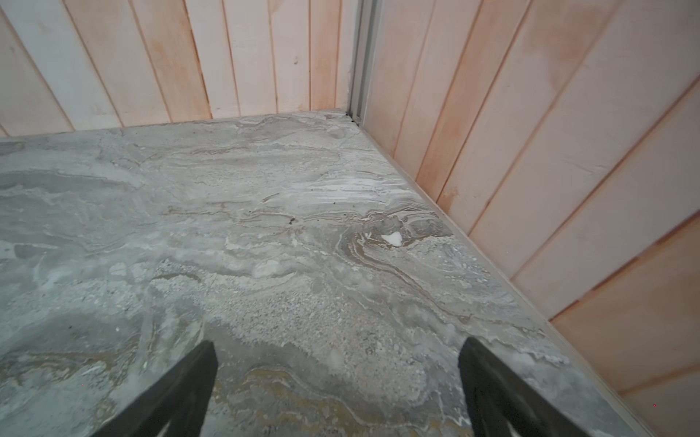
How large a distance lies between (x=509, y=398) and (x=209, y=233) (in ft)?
0.812

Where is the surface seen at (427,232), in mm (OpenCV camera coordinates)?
(103, 19, 266)

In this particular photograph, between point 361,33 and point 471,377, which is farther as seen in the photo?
point 361,33

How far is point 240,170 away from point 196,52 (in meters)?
0.216

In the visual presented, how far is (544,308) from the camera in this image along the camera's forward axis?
261 mm

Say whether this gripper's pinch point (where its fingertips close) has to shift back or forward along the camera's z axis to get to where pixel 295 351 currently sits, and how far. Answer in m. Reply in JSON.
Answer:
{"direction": "forward", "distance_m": 0.081}

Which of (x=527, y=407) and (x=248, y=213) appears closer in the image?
(x=527, y=407)

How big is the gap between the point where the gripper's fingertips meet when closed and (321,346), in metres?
0.095

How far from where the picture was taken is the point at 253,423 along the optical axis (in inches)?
5.77

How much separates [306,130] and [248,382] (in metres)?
0.342

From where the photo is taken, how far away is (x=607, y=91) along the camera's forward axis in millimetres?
192

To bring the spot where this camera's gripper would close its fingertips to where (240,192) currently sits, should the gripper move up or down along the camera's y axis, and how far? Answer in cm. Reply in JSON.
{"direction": "up", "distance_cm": 7.4}

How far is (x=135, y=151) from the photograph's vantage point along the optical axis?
1.087 feet

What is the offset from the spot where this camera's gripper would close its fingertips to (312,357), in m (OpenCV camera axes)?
(-0.013, 0.045, 0.079)

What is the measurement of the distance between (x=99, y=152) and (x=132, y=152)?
4.0 centimetres

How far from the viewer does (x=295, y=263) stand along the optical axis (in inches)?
8.93

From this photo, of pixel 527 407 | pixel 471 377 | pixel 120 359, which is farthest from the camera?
pixel 120 359

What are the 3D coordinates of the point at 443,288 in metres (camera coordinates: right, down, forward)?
(0.099, 0.063, 0.219)

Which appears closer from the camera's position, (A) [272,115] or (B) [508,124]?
(B) [508,124]

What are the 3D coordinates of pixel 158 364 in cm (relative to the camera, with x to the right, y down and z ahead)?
(-11.7, 9.5, 16.4)

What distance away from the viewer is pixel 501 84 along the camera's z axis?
0.862ft

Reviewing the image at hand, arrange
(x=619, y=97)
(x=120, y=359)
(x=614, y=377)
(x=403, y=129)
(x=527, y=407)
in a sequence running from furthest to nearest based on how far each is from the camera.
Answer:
1. (x=403, y=129)
2. (x=614, y=377)
3. (x=619, y=97)
4. (x=120, y=359)
5. (x=527, y=407)

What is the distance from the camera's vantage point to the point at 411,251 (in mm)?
246

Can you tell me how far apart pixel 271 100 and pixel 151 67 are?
185mm

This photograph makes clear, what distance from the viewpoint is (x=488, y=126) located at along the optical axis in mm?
284

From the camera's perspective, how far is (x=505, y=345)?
0.189m

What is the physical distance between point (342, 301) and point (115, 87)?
17.89 inches
